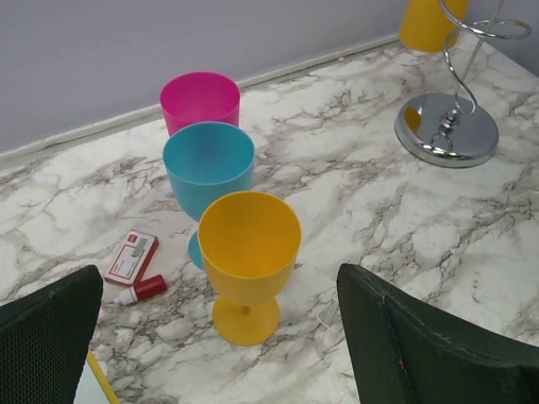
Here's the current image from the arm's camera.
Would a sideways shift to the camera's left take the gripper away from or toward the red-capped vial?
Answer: toward
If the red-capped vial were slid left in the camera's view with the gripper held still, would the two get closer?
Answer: no
